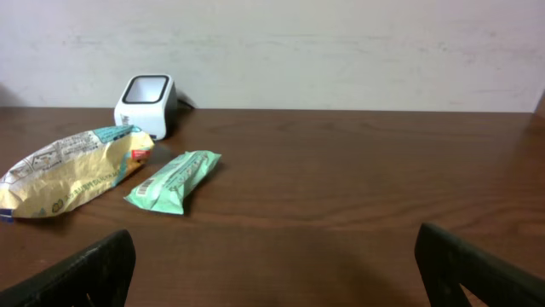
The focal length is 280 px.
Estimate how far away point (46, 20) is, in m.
0.53
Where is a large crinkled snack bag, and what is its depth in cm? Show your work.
Location: (82, 165)
Edges: (57, 140), (87, 201)
Span in the image = √((87 - 57)² + (201 - 140)²) = 68 px
Real span ≈ 8.2 cm
Depth = focal length · real span / span in the image = 280 · 8.2 / 68 = 33.8 cm
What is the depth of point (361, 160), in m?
0.43
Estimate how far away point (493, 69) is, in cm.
54.3
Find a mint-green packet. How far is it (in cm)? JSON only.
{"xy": [157, 195], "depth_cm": 32.7}
